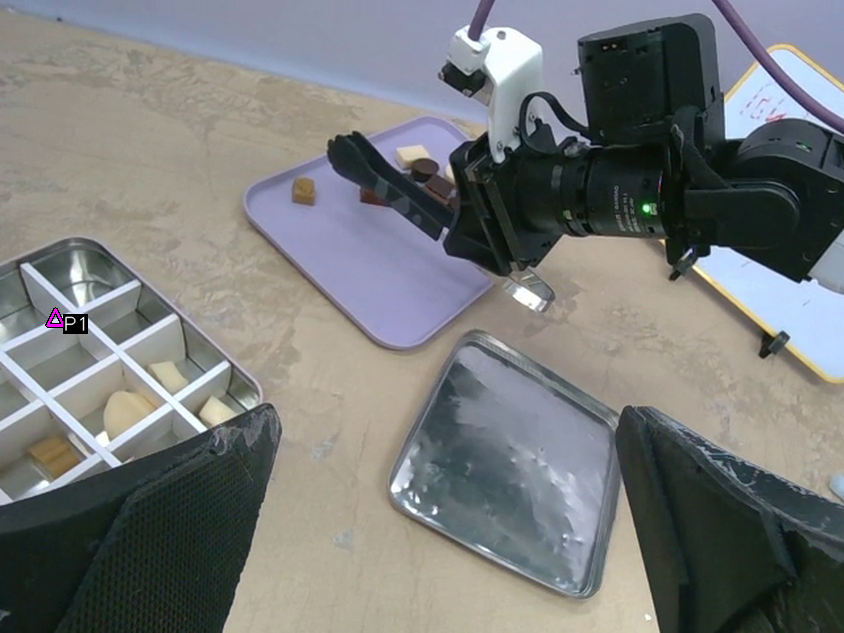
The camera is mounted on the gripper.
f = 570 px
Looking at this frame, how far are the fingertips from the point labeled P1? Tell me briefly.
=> From the fingertips, the distance to the point labeled P1 comes to 0.358 m.
